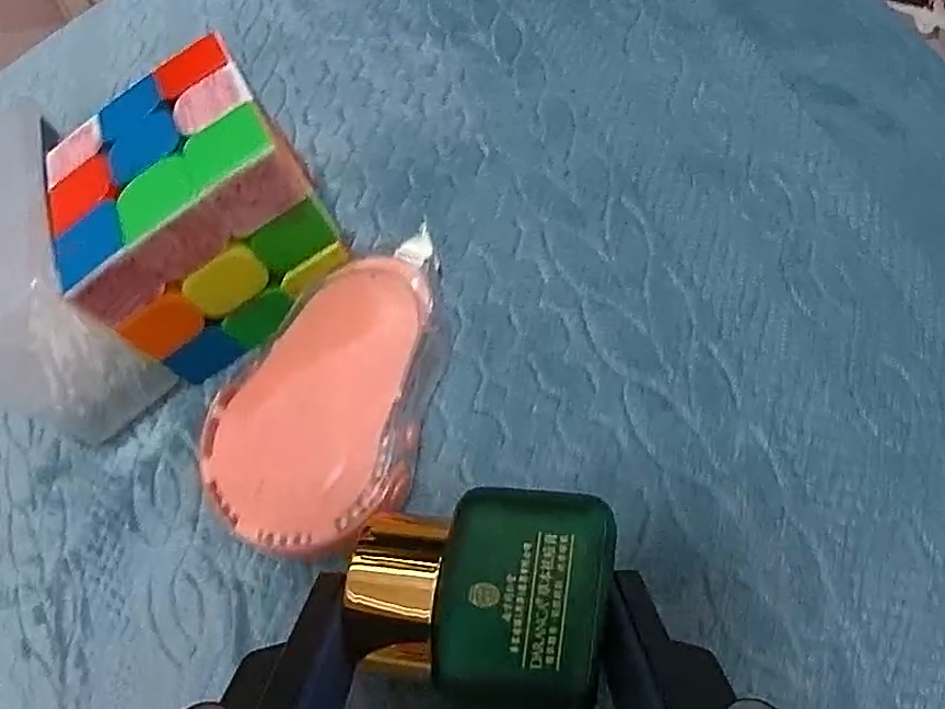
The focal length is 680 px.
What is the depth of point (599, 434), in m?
0.145
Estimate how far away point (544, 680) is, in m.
0.093
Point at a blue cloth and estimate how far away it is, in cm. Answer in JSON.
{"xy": [765, 291], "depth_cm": 15.0}
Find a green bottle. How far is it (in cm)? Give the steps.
Location: (485, 602)
Edges: (347, 573), (604, 607)
Span in pixels = sqrt((604 - 347)**2 + (607 - 573)**2) = 259 px
True span ~ 4.0 cm
Distance from the camera = focal length * true span / span in pixels = 680 * 4.0 / 259 = 10.5 cm
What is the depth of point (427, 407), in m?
0.152
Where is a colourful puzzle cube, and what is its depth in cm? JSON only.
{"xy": [194, 227], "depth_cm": 12.6}
